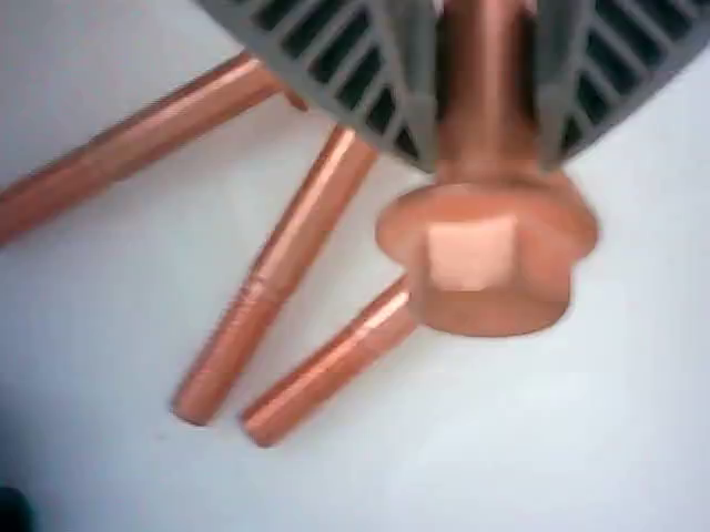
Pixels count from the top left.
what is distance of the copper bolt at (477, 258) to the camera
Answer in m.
About 0.077 meters.
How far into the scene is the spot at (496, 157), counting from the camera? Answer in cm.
Estimated at 8.1 centimeters.
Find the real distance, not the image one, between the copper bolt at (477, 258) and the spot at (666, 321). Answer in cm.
About 17.1 centimeters apart.
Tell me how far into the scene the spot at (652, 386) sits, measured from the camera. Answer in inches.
Somewhere near 8.2 inches.
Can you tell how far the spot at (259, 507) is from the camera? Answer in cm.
21.6 centimeters.
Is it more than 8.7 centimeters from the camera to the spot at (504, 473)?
yes
